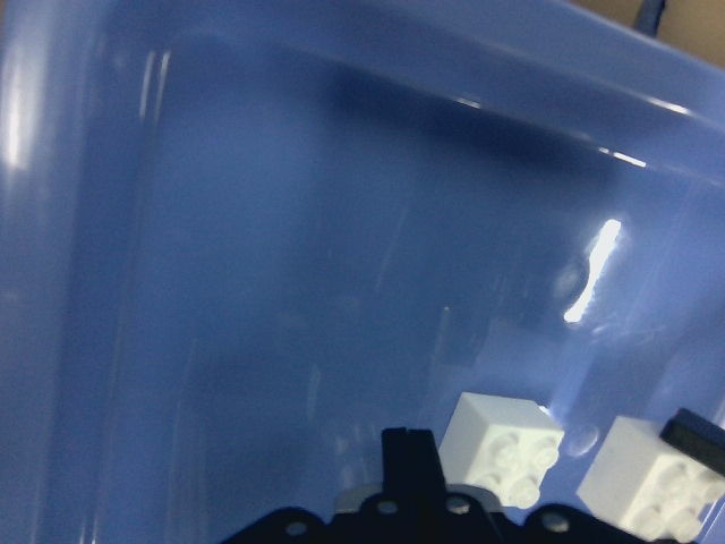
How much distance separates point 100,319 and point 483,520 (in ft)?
0.344

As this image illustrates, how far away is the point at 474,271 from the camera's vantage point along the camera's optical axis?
16.8 cm

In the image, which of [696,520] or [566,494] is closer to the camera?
[696,520]

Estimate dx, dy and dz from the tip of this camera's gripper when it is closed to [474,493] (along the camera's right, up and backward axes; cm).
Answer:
(2.1, -0.9, 0.1)

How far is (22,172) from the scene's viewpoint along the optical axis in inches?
4.69

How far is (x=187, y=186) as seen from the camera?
13.2cm

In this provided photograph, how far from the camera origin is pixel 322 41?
0.410 ft

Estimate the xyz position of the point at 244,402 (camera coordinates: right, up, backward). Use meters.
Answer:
(-0.037, -0.039, -0.160)

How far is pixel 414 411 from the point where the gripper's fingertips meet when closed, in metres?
0.024

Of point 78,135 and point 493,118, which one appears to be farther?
point 493,118

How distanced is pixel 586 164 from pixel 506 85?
0.152 feet

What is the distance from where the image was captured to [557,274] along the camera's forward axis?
178 mm

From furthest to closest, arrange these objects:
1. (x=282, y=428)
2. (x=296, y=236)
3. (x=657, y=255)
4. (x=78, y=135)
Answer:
(x=657, y=255), (x=282, y=428), (x=296, y=236), (x=78, y=135)

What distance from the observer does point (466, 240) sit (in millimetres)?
163

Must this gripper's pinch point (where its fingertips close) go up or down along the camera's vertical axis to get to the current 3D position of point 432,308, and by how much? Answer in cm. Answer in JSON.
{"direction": "up", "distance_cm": 4.6}

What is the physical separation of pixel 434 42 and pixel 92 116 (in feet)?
0.260

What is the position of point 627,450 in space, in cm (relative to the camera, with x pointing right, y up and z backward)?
(9.1, -6.1, -18.2)

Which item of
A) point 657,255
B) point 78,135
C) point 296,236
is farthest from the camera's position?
point 657,255

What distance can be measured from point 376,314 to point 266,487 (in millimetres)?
70

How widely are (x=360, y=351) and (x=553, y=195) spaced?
78mm

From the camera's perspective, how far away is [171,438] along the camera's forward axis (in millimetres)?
156

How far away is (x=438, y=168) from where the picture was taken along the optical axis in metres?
0.151

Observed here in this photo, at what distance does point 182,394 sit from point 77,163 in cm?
6.9

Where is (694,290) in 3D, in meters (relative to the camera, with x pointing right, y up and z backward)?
(0.126, -0.006, -0.201)

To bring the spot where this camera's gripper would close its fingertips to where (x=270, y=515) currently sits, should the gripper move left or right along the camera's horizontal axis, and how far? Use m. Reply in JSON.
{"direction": "left", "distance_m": 0.032}

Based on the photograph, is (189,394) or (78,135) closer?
(78,135)

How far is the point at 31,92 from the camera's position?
0.375ft
